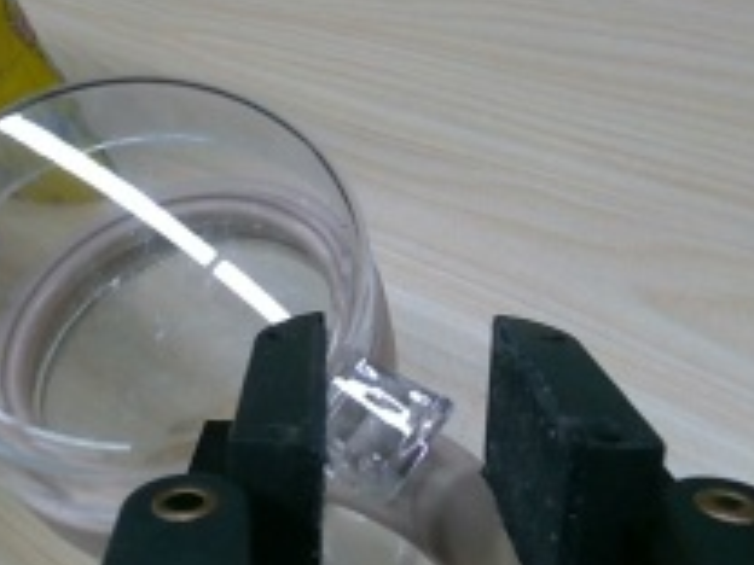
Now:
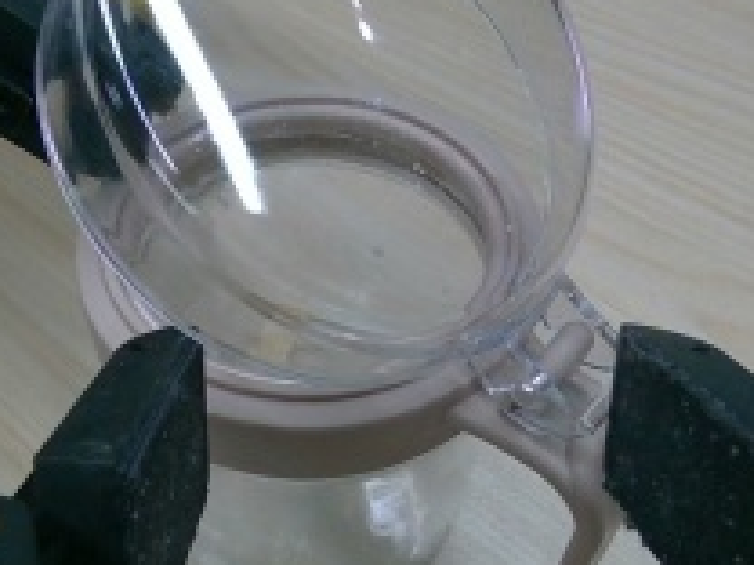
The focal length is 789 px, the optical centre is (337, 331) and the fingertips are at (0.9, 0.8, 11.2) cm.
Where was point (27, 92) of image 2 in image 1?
out of view
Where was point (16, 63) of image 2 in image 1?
out of view
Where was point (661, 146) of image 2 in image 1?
[594, 123]
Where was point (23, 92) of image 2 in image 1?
out of view
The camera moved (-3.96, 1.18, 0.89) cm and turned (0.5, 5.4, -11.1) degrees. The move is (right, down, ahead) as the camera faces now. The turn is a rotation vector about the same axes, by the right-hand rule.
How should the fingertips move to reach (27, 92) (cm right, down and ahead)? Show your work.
Match in image 1: out of view, so can't triangulate
Depth by eye ≈ 12.1 cm
Right of the camera = (x − centre x) × depth ÷ focal length = (27 − 337) × 12.1 ÷ 789 = -4.8 cm
Down from the camera = (y − centre y) × depth ÷ focal length = (92 − 331) × 12.1 ÷ 789 = -3.7 cm
From the fingertips = (right, down, depth) − fingertips = (-4.8, -3.7, 12.1) − (0.9, 0.8, 11.2) = (-5.7, -4.5, 0.9) cm
Between the fingers? no
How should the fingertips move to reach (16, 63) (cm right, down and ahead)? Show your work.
Match in image 1: out of view, so can't triangulate
Depth by eye ≈ 12.0 cm
Right of the camera = (x − centre x) × depth ÷ focal length = (16 − 337) × 12.0 ÷ 789 = -4.9 cm
Down from the camera = (y − centre y) × depth ÷ focal length = (63 − 331) × 12.0 ÷ 789 = -4.1 cm
From the fingertips = (right, down, depth) − fingertips = (-4.9, -4.1, 12.0) − (0.9, 0.8, 11.2) = (-5.8, -4.9, 0.8) cm
Between the fingers? no
